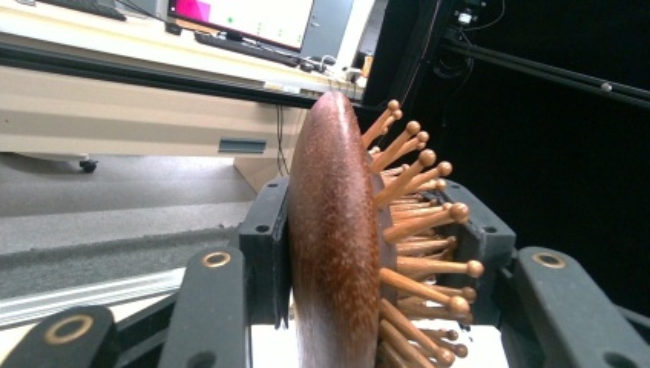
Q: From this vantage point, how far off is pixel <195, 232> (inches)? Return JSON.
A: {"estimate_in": 55.9}
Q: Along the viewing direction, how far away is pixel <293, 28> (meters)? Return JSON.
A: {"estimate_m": 1.607}
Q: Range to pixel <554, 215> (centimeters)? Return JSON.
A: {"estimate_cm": 108.1}
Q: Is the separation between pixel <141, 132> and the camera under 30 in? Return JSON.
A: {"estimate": false}
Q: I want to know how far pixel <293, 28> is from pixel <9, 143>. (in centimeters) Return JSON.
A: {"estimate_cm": 118.7}
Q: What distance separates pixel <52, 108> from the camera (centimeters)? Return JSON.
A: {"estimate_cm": 101.6}
